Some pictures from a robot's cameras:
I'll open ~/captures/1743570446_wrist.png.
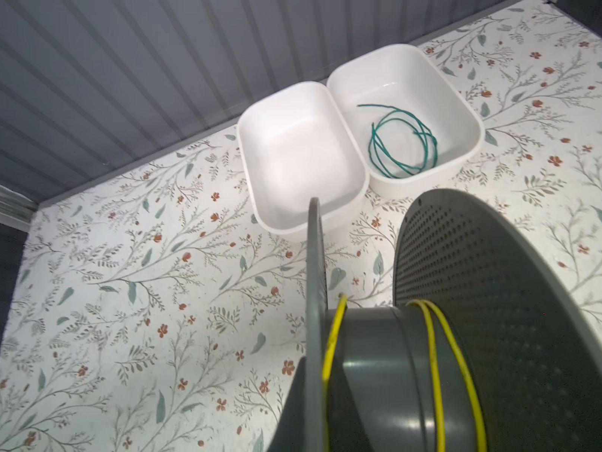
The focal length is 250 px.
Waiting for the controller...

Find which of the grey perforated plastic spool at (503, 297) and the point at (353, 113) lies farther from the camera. The point at (353, 113)
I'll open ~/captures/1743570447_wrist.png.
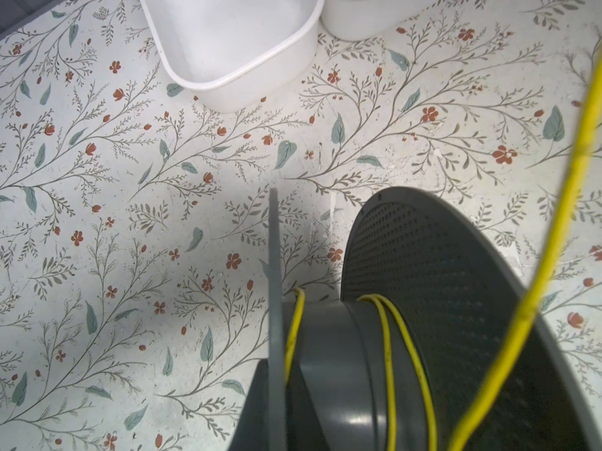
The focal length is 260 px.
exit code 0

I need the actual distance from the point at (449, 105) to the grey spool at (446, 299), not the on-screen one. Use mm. 245 millimetres
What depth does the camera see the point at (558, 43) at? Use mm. 277 millimetres
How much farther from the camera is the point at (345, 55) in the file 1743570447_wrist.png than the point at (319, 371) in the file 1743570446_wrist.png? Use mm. 232 millimetres
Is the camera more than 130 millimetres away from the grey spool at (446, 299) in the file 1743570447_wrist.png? No
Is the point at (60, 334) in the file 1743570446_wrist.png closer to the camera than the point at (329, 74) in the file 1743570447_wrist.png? No
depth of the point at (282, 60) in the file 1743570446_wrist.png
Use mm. 500 millimetres
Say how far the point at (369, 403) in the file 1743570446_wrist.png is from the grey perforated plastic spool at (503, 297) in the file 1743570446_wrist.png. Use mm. 60 millimetres
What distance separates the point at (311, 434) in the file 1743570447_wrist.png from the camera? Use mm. 63 millimetres
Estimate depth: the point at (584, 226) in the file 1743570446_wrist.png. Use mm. 294 millimetres
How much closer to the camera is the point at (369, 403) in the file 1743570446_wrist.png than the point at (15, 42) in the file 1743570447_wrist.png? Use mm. 246 millimetres
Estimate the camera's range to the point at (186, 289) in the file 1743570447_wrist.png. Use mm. 265 millimetres
